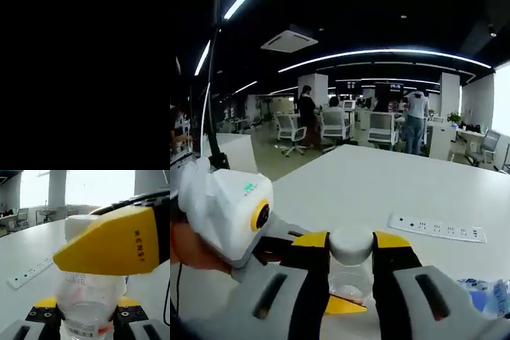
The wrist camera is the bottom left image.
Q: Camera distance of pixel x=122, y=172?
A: 68.7in
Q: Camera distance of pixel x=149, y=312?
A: 7.3in
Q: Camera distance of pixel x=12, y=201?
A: 141.6in
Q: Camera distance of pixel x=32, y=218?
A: 111.9in
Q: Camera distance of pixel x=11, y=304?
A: 7.3in
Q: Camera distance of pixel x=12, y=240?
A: 22.0in
